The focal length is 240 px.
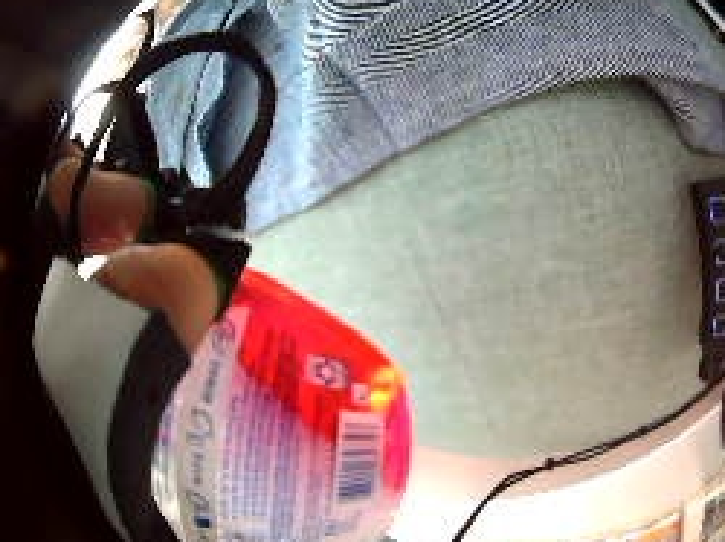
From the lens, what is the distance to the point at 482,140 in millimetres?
79

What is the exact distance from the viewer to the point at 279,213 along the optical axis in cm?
14.9

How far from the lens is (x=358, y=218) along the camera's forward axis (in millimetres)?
125

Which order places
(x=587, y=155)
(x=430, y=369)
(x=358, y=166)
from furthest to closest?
(x=430, y=369) → (x=358, y=166) → (x=587, y=155)

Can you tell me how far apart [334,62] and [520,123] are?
3.09 inches

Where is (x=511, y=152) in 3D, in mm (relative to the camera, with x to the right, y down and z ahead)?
(59, -49, 75)

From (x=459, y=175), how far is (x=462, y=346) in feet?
0.314

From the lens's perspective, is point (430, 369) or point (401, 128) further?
point (430, 369)

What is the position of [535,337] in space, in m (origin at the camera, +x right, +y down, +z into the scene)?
(0.092, 0.038, 0.102)

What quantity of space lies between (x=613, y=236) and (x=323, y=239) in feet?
0.507

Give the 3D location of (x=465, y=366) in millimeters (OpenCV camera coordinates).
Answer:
(63, 62, 133)

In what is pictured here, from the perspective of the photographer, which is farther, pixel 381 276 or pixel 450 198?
pixel 381 276

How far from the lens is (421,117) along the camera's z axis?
8.2 centimetres

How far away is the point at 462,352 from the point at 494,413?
0.238 feet

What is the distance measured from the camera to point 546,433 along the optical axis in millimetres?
129

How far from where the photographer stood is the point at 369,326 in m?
0.156

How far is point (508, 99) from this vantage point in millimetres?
65

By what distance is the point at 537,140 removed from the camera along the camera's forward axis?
0.219 feet

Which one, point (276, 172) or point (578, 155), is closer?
point (578, 155)

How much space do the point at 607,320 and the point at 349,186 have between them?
0.515 feet

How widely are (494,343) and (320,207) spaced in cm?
12.7

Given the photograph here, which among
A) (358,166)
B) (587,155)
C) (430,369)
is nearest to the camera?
(587,155)

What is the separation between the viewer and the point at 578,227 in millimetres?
71
